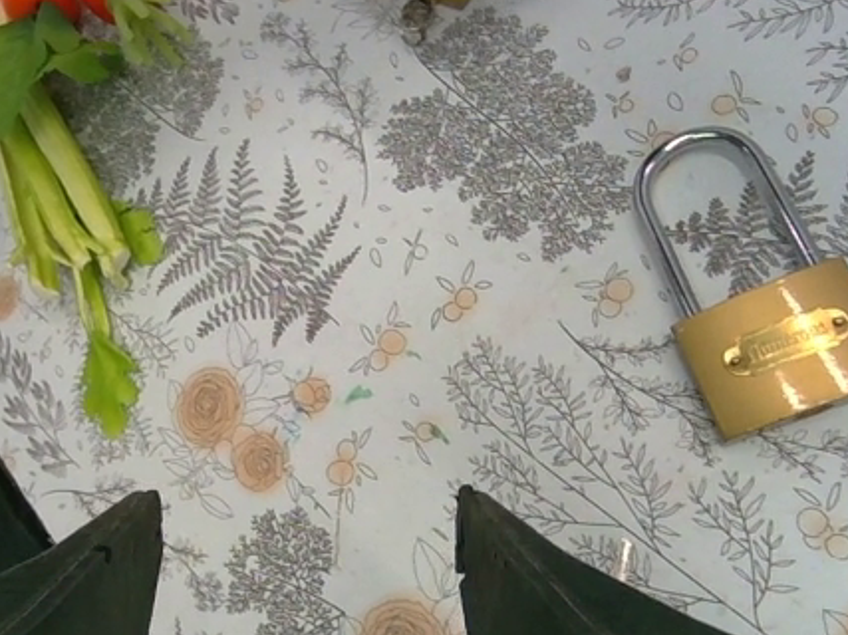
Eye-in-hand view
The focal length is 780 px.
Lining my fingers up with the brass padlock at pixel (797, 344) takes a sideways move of 15.8 cm right.
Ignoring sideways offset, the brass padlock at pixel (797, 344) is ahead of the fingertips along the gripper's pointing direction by 9.7 cm.
